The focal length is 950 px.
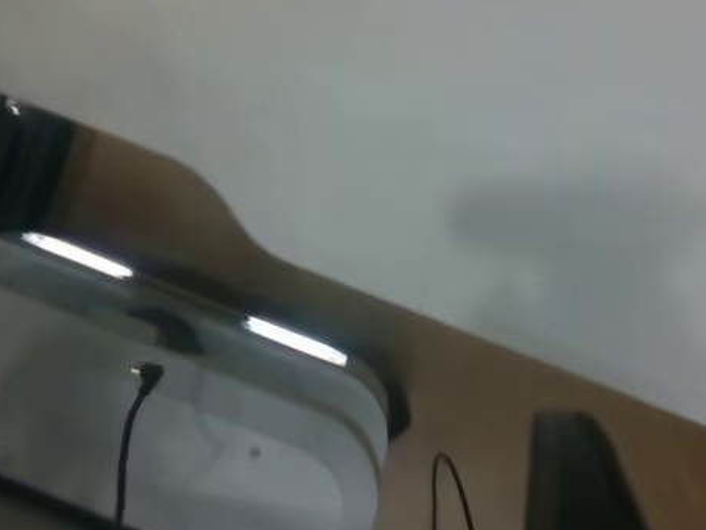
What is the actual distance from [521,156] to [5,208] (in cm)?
95.0

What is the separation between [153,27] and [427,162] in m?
0.134

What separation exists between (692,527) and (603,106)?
3.105 feet

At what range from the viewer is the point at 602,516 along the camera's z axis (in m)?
0.098

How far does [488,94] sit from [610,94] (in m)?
0.050

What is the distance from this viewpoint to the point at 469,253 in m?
0.411

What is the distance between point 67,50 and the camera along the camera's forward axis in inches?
16.46

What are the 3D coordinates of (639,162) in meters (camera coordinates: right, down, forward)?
(0.121, -0.043, 0.402)

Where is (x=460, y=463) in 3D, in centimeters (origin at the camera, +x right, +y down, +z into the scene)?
(13.8, 25.6, 123.1)

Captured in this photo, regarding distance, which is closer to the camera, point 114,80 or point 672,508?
point 114,80

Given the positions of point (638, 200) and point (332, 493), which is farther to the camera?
point (332, 493)

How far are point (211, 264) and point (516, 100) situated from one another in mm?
808

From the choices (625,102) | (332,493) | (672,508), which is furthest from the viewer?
(672,508)

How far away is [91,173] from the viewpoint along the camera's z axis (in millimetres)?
1183

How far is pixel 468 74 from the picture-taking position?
0.405 m

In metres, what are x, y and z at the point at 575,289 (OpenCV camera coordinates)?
(0.095, 0.010, 0.408)

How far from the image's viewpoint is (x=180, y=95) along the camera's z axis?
16.36 inches

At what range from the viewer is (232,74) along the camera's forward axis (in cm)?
41.3

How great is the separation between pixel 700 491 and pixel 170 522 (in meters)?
0.771

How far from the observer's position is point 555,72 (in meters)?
0.402

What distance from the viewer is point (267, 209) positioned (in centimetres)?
41.6

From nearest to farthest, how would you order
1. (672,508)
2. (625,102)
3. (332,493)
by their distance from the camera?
(625,102) < (332,493) < (672,508)
